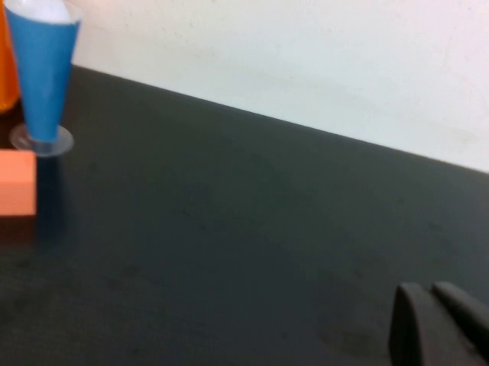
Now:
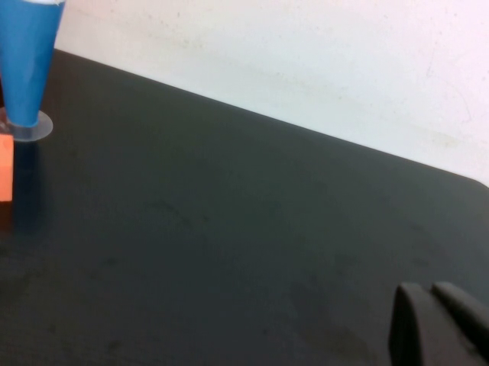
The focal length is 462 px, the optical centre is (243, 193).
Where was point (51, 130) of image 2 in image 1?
[71, 143]
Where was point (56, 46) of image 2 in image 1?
[73, 62]
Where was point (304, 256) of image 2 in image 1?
[322, 259]
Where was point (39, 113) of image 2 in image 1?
[59, 128]
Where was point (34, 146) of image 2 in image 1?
[54, 160]
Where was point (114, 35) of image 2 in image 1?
[129, 48]
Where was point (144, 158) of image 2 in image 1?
[161, 167]
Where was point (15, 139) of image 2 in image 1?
[36, 155]
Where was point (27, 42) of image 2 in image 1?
[44, 61]
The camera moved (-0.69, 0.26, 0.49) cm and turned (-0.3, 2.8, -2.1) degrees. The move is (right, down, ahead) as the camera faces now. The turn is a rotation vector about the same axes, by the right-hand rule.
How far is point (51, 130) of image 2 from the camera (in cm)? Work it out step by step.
Match in image 1: (71, 143)
Lens distortion: small
With the camera's turn undone = (71, 143) rotated by (0.3, -2.8, 2.1) degrees = (47, 133)
Parallax in x = 47 - 51 = -4 px, too small to triangulate
Estimated depth ≈ 42.8 cm
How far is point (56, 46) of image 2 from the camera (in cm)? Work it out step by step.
Match in image 1: (73, 62)
Lens distortion: small
With the camera's turn undone = (73, 62) rotated by (0.3, -2.8, 2.1) degrees = (52, 50)
Parallax in x = 52 - 56 = -4 px, too small to triangulate
Estimated depth ≈ 53.9 cm
